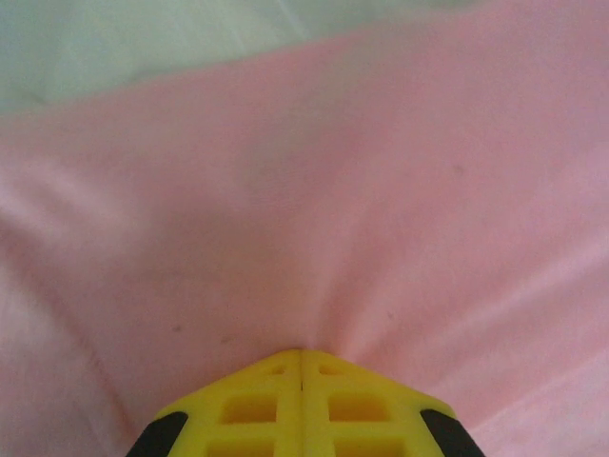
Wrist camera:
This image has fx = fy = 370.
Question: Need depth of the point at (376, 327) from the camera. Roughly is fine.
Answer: About 0.10m

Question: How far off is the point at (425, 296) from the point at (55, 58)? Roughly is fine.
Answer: About 0.10m

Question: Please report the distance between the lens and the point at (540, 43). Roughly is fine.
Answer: About 0.09m

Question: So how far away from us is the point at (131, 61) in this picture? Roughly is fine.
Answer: About 0.07m

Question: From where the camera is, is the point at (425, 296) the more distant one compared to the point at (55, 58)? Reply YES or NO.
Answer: YES

